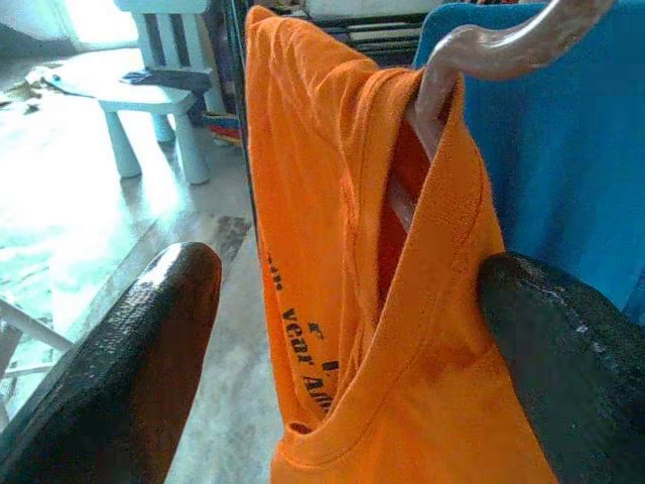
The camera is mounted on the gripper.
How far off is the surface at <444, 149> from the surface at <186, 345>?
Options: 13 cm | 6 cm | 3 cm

6 cm

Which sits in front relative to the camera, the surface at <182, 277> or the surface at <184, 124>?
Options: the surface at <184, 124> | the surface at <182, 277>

the surface at <182, 277>

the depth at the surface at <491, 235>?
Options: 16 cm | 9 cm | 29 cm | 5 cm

9 cm

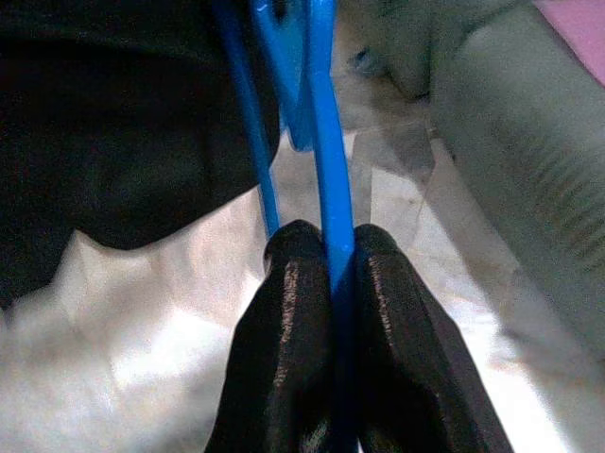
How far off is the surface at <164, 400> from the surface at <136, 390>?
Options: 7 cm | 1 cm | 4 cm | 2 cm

7 cm

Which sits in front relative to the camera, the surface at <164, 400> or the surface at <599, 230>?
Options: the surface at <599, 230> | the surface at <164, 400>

the surface at <599, 230>

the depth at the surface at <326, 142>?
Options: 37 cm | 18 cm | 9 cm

9 cm

